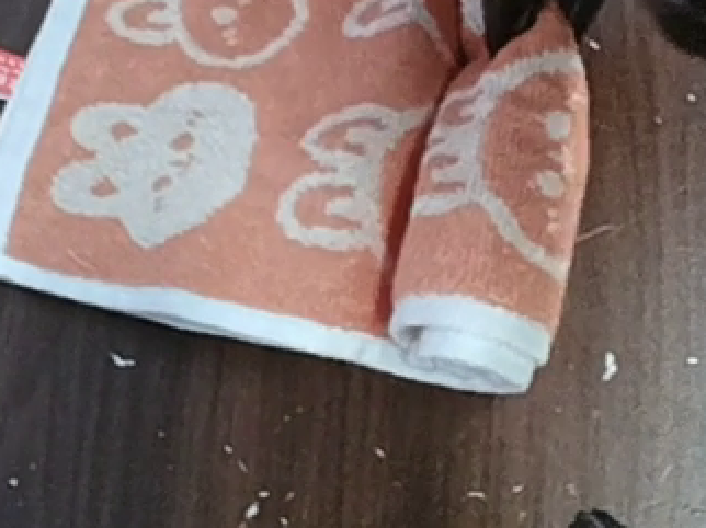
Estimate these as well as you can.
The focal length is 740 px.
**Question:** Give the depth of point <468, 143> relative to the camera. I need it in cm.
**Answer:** 16 cm

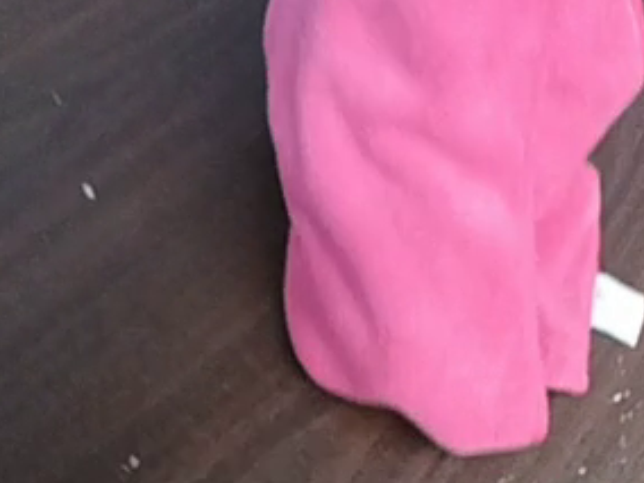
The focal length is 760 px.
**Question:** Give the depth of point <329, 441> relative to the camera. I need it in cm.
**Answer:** 26 cm

